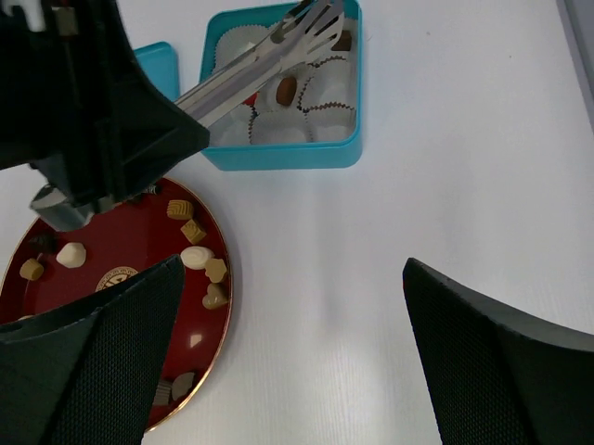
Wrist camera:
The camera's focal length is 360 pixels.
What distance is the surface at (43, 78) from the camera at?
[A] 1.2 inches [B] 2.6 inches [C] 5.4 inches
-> [C]
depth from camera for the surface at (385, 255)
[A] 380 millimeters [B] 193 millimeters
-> [A]
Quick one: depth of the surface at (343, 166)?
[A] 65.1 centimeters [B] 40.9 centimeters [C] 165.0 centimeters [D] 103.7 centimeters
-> [B]
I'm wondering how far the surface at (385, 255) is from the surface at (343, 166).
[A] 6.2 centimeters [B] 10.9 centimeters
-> [B]
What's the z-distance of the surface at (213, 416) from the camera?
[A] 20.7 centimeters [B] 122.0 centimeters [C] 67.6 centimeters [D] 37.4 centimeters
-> [D]
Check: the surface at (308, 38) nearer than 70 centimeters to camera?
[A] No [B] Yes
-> [B]
